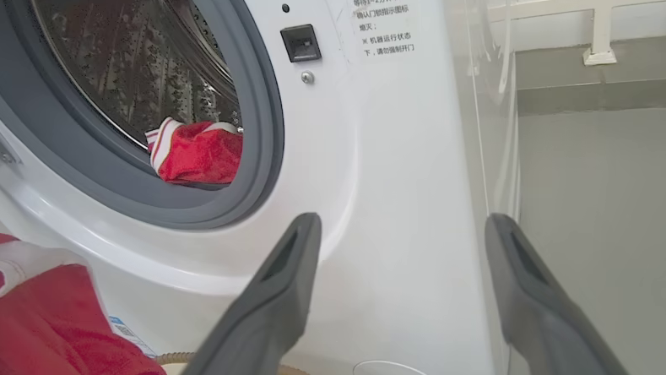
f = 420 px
What's the depth of the spot at 436,270 in this frame? Give it in cm.
Its depth is about 30.5 cm.
Would the spot at 582,38 be farther from the viewpoint than the spot at 346,101?
Yes.
please estimate depth for the spot at 540,11
Give it in cm.
Estimated at 82.0 cm.
does the spot at 542,192 sit further than 48 cm away from the lens
Yes.
Of the spot at 528,327 and the spot at 482,116, which has the smaller depth?
The spot at 528,327.
how far is the spot at 540,11 from the spot at 346,101 in real life
Give it in cm.
Best guess: 78.5 cm.
